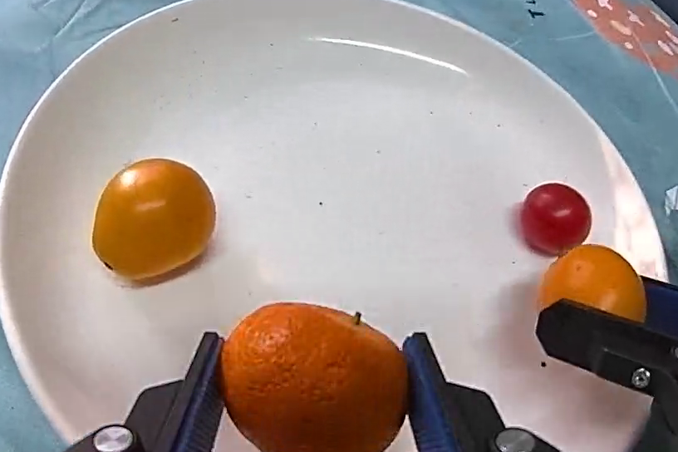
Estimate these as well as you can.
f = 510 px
the yellow tomato near (153, 219) real width - 3.9 centimeters
Euclidean the smooth orange fruit near (596, 282)–the rough mandarin near (315, 387) - 10.0 centimeters
